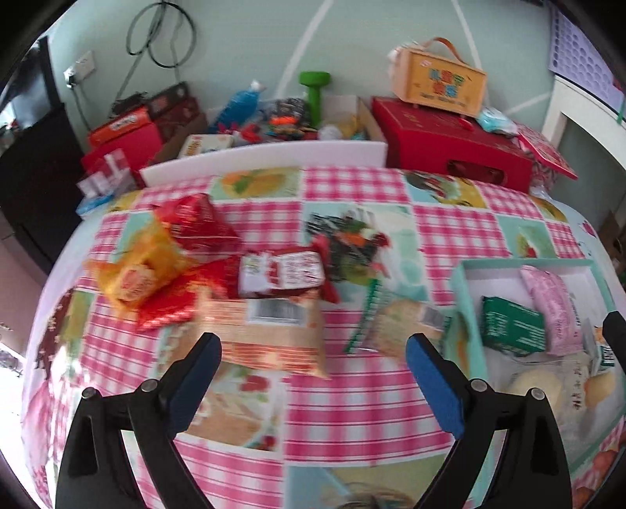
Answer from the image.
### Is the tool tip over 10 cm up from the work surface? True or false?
false

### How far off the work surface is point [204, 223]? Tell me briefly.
Measured up from the work surface, point [204, 223] is at 4.0 cm.

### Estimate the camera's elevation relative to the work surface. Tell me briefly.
The camera is 18.0 cm above the work surface.

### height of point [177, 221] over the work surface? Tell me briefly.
Measured up from the work surface, point [177, 221] is at 4.4 cm.

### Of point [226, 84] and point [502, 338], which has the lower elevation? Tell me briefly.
The one that's lower is point [502, 338].

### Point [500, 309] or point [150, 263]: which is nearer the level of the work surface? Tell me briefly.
The one that's lower is point [500, 309].

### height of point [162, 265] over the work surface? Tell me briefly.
Measured up from the work surface, point [162, 265] is at 3.5 cm.

